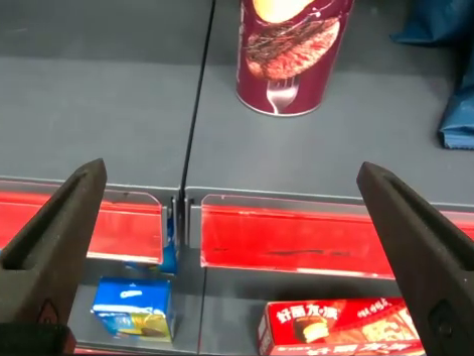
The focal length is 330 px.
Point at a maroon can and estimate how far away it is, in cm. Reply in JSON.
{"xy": [291, 29], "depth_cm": 20.1}
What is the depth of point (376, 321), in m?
0.458
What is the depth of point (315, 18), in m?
0.196
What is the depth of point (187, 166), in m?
0.219
